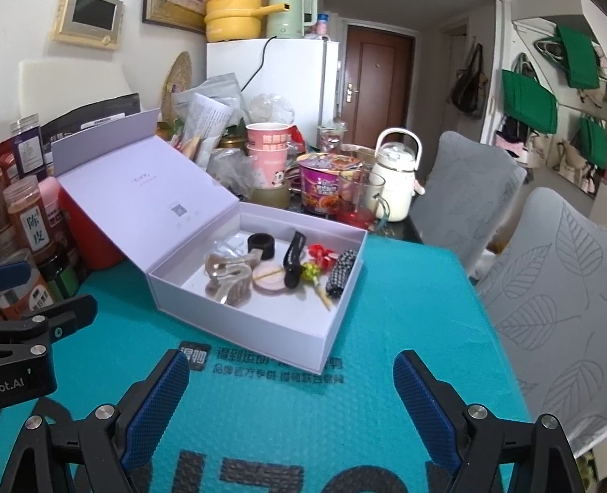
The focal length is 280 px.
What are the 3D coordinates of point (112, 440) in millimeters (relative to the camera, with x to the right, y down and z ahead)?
(-53, 53, 52)

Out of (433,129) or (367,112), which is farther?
(367,112)

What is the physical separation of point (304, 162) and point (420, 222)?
51.3 cm

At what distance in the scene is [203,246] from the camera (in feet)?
1.32

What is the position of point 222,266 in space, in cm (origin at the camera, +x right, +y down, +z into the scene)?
(-10.4, 2.5, 35.5)

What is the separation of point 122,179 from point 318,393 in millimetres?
393

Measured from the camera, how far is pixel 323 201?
22.96 inches

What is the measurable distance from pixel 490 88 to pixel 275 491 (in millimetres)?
2149

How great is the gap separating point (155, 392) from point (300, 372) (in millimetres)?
223

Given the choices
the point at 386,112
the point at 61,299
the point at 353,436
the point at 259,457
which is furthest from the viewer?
the point at 386,112

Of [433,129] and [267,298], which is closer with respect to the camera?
[267,298]

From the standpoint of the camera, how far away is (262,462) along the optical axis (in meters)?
0.19

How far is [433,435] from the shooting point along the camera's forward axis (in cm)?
6.8

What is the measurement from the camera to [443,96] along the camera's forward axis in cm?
252.1

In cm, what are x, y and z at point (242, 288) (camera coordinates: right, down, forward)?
(-7.7, 5.3, 35.2)

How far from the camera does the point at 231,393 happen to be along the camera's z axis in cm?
24.6

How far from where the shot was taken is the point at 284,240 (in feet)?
1.57

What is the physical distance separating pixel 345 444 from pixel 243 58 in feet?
3.83

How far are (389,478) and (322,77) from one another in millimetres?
1138

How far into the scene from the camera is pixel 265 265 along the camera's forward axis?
1.302ft

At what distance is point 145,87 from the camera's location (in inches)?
26.69

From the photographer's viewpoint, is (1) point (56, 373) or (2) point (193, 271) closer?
(1) point (56, 373)

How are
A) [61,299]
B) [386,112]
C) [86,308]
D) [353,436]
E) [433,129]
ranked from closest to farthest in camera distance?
[86,308] → [353,436] → [61,299] → [433,129] → [386,112]
